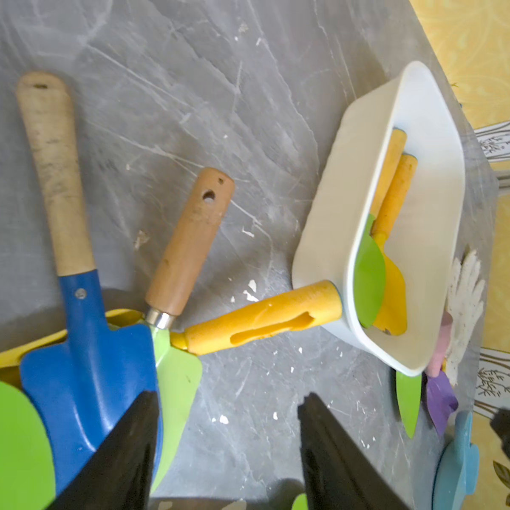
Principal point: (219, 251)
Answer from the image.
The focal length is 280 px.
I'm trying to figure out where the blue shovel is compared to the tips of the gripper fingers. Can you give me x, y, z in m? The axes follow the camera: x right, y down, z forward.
(-0.070, 0.012, 0.051)

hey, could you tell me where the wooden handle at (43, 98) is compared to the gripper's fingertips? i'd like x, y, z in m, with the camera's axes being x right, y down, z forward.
(-0.081, -0.114, 0.034)

